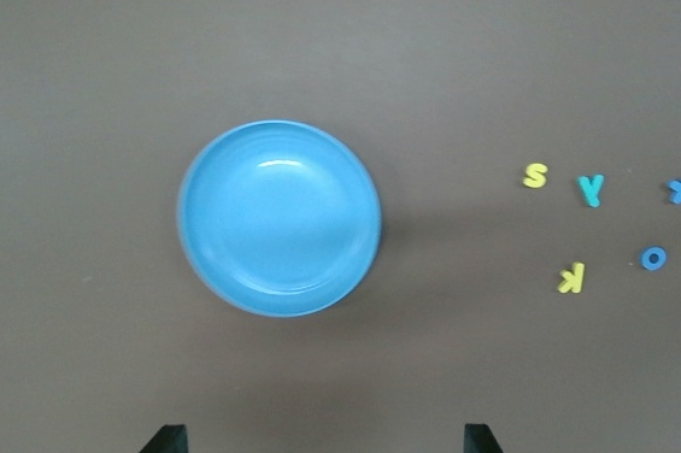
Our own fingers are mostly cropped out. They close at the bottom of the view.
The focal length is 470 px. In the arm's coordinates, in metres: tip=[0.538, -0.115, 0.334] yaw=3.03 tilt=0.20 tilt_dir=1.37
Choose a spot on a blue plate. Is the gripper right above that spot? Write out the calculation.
Blue plate: at (279, 211)
Spot straight below the gripper: (351, 229)
Error right in the picture: about -0.074 m
Error up in the picture: about 0.019 m
Picture right, in the arm's axes = (cos(yaw), sin(yaw)) = (cos(3.03), sin(3.03)) = (-0.994, 0.111)
Picture up, in the arm's axes = (-sin(yaw), cos(yaw)) = (-0.111, -0.994)
Move = error right * picture right + error up * picture up = -0.074 * (-0.994, 0.111) + 0.019 * (-0.111, -0.994) = (0.071, -0.027) m
New position = tip + move = (0.538, -0.115) + (0.071, -0.027) = (0.609, -0.142) m
Length of the move = sqrt(0.071^2 + (-0.027)^2) = 0.076 m
Lined up (within 0.02 m)? 0.076 >= 0.02, so no
